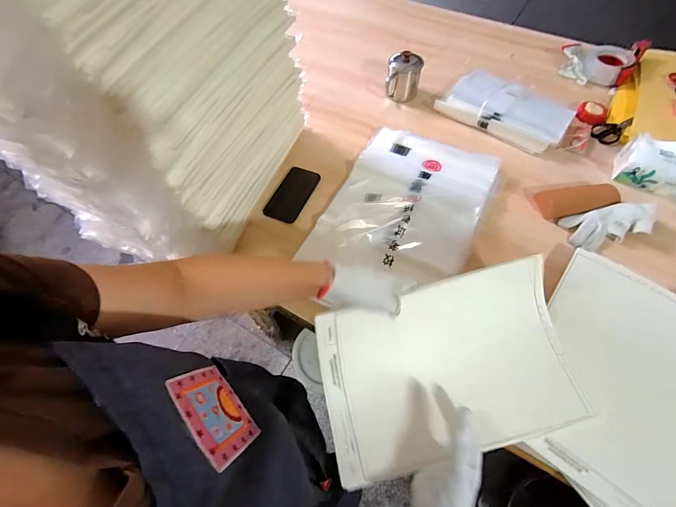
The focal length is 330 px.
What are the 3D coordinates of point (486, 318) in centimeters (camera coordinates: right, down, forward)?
(23.0, 10.1, 51.4)

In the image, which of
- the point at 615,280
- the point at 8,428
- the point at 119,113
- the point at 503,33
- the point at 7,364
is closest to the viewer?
the point at 8,428

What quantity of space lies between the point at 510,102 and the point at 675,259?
0.48m

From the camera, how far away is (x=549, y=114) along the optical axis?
2.691 ft

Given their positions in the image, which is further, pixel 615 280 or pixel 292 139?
pixel 292 139

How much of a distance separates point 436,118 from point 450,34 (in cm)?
39.7

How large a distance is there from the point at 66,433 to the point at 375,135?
80.0cm

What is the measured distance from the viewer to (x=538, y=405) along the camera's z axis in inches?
18.97

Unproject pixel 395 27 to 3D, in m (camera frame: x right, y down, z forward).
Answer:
(0.188, -0.742, 1.088)

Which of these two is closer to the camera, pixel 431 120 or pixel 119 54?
pixel 119 54

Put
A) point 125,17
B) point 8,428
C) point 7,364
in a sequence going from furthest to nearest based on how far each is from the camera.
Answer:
1. point 125,17
2. point 7,364
3. point 8,428

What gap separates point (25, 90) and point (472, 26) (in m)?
1.20

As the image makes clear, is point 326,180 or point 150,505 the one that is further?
point 326,180

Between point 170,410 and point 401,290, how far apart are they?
30.1 centimetres

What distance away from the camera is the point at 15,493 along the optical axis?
15.7cm

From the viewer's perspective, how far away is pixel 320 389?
1.12m

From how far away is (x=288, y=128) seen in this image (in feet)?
2.37

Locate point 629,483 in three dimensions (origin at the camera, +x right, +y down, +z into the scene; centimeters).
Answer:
(40.2, 31.7, 45.7)

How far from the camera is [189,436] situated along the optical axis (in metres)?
0.25

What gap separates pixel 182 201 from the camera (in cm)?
50.3

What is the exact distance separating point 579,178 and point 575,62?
43.2 cm

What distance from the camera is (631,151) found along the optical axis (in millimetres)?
704

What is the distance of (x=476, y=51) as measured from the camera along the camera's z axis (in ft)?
3.28
